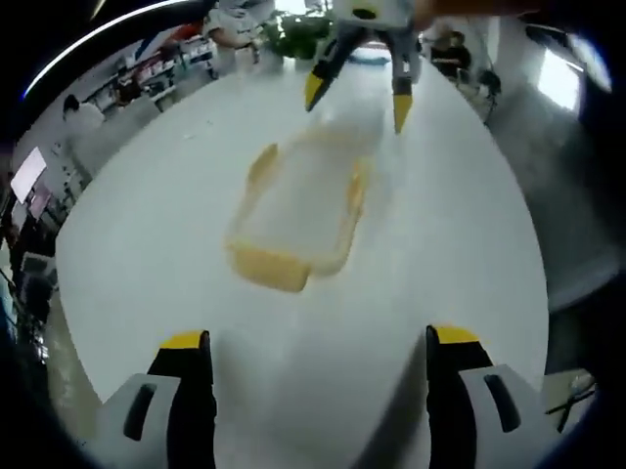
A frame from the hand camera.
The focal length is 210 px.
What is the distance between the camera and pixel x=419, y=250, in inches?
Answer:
6.2
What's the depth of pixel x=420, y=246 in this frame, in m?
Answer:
0.158
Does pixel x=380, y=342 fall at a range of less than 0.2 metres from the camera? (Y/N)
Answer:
Y
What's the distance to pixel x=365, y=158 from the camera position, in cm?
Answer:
22.6
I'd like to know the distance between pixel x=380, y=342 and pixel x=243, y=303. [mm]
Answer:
103
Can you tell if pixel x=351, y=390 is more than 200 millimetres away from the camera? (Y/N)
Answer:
N
